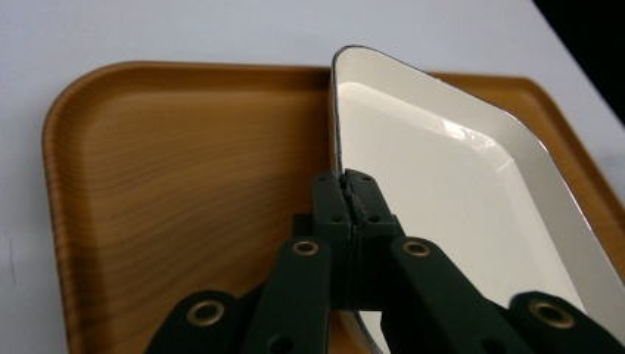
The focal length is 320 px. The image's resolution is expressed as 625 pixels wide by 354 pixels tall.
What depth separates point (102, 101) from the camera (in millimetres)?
118

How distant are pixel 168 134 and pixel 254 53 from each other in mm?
75

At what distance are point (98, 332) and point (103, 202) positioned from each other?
4.0 centimetres

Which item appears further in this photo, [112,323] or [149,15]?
[149,15]

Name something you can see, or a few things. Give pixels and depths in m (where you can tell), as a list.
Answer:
- tray [177,183]: 0.122 m
- dish [456,199]

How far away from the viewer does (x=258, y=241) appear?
0.416ft

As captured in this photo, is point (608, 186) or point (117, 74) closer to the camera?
point (117, 74)

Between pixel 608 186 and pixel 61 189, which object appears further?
pixel 608 186

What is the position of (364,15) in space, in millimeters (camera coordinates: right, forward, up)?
(40, 244, 124)

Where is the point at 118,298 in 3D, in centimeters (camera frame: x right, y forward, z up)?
(-6.0, 9.8, -3.8)

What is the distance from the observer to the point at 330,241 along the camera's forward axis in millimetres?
79

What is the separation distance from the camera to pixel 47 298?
0.092 meters

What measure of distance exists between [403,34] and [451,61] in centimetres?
5.5

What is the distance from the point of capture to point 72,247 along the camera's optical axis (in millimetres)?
92

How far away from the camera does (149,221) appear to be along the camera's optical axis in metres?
0.111

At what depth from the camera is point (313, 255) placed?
0.069 meters

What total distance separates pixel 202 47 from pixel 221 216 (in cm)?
9.1

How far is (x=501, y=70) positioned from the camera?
32.4cm
